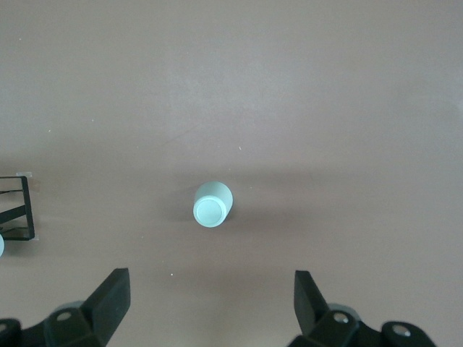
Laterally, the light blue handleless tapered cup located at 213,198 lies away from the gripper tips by 0.8 in left.
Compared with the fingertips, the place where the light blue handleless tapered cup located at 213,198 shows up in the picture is higher.
